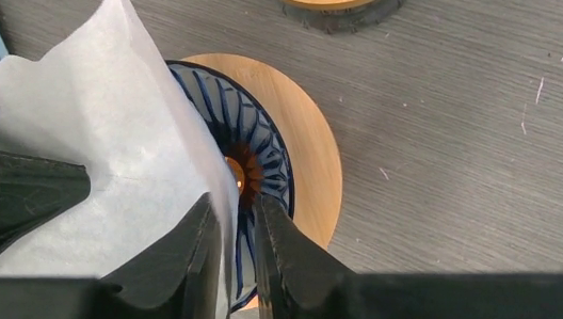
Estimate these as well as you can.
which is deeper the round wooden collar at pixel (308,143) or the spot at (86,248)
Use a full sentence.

Measured from the camera, the farther of the round wooden collar at pixel (308,143) and the spot at (86,248) is the round wooden collar at pixel (308,143).

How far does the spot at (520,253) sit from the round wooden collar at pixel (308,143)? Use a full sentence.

The round wooden collar at pixel (308,143) and the spot at (520,253) are 20.2 cm apart.

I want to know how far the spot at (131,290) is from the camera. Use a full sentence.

The distance from the camera to the spot at (131,290) comes out to 7.2 cm.

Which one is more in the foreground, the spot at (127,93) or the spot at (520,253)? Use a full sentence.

Of the spot at (127,93) and the spot at (520,253), the one in front from the camera's view is the spot at (127,93).

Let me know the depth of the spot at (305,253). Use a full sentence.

As far as I can tell, the spot at (305,253) is 9.5 cm from the camera.

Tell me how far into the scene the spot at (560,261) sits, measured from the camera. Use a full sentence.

Measured from the camera, the spot at (560,261) is 31.8 cm away.

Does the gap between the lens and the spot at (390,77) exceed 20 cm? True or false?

true

